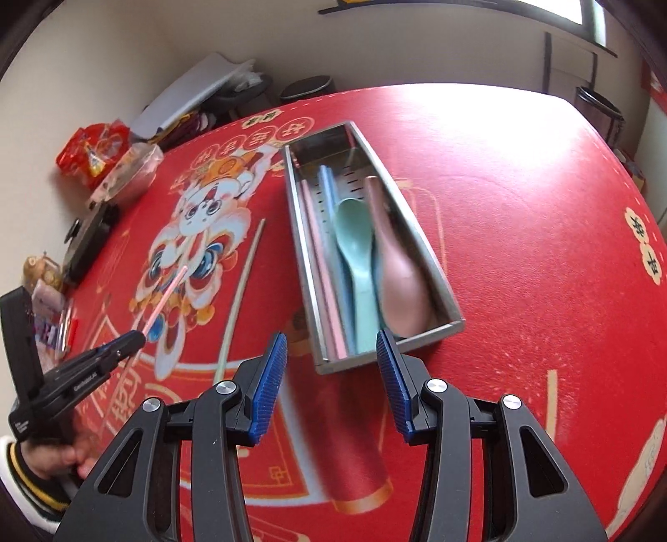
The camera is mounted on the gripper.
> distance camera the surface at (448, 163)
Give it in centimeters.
Around 26.0 centimeters.
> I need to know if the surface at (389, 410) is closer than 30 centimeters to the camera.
yes
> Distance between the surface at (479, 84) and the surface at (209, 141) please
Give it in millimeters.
1190 millimeters or so.
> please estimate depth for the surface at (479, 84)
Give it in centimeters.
79.6 centimeters from the camera.
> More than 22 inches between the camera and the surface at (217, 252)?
no
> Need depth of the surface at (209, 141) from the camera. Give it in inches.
Roughly 20.0 inches.
